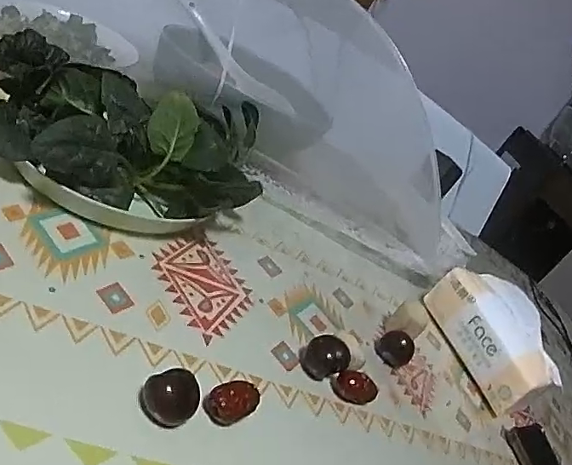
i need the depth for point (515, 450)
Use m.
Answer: 0.416 m.
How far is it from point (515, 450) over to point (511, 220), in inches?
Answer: 50.1 in.
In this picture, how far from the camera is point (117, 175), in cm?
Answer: 31.0 cm.
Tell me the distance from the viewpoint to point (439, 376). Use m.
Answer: 0.429 m.
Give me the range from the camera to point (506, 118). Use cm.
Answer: 166.7 cm.
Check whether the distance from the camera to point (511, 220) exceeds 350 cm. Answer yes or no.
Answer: No.
